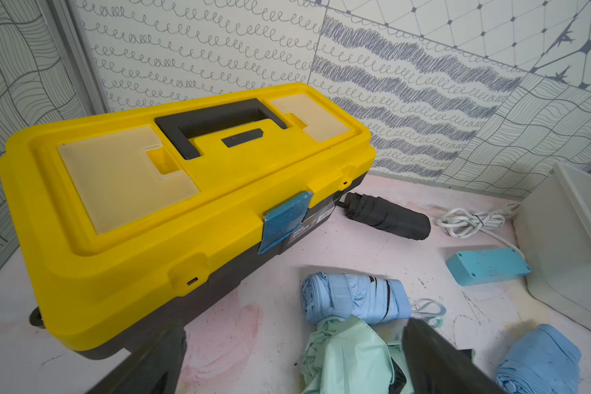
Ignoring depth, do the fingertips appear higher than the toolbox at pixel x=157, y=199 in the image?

No.

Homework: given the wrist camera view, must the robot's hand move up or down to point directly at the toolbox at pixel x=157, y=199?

Head up to aim at the toolbox.

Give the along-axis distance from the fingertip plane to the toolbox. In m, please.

Looks like 0.090 m.

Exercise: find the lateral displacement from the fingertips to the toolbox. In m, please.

It's 0.100 m to the left.

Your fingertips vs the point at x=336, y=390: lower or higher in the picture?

In the picture, the fingertips appear higher than the point at x=336, y=390.

